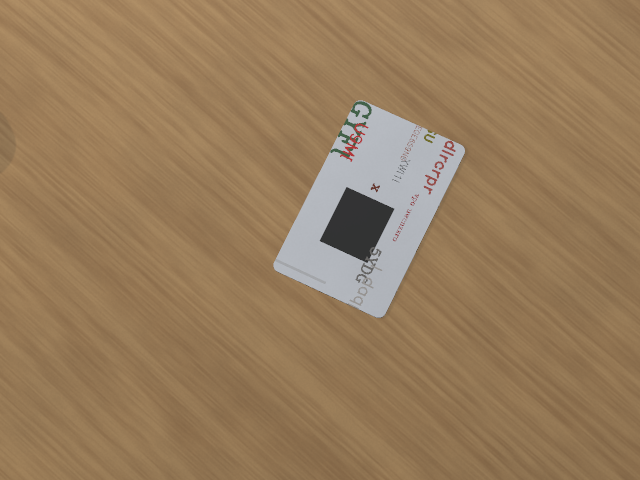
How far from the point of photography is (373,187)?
1223 millimetres

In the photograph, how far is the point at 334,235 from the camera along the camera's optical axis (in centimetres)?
121.8

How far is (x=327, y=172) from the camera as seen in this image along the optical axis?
1226 mm

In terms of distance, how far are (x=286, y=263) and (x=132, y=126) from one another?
3.70 inches

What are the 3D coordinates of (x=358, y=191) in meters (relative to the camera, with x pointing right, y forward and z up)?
(0.017, 1.223, 0.021)

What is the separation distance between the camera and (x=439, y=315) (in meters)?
1.21

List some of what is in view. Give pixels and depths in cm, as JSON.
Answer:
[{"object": "card", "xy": [369, 209], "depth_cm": 122.0}]

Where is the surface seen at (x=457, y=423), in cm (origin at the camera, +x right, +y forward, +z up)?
(5.9, 119.5, -7.9)

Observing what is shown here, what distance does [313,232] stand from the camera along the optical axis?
4.000ft

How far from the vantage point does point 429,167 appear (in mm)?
1223

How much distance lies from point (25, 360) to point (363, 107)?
185 mm

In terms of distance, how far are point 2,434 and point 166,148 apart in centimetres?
14.5

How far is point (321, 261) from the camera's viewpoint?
121.6 cm

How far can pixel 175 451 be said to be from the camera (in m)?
1.20
